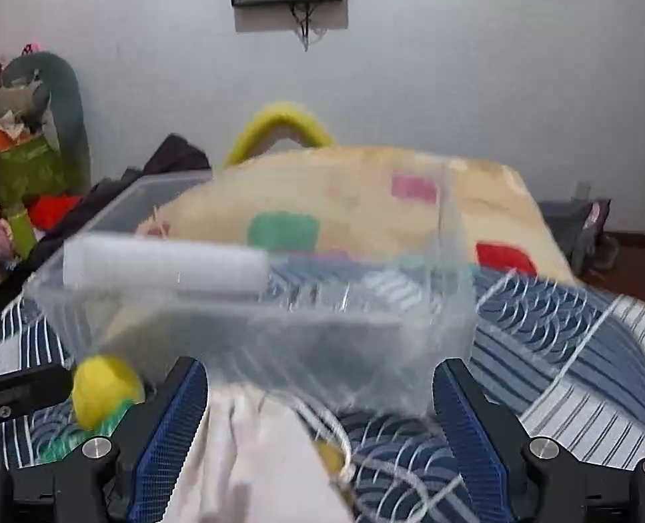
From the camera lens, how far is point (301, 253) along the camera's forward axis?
32.7 centimetres

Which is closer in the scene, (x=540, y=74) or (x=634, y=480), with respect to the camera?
(x=634, y=480)

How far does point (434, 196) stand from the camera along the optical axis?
0.284 metres

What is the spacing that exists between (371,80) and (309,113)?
263mm

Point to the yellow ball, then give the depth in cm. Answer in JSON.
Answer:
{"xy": [103, 390], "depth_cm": 19.0}

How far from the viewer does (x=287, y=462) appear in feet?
0.474

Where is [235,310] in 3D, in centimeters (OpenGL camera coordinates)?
(-3.6, -2.0, -17.0)

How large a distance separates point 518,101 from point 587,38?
41.2 cm

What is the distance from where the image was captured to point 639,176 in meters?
1.409

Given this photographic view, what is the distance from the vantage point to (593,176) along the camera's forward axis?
145.4cm

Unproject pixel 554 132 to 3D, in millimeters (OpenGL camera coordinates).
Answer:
(915, 509, -1386)

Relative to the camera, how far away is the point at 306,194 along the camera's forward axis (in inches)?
12.06

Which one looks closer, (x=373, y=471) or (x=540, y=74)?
(x=373, y=471)

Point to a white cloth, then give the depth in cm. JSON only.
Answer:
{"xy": [249, 490], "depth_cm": 13.1}

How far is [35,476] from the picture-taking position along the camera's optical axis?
0.060m

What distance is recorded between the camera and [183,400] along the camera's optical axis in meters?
0.095

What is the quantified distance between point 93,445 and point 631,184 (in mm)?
2013

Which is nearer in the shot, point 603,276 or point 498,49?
point 498,49

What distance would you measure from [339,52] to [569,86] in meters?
0.893
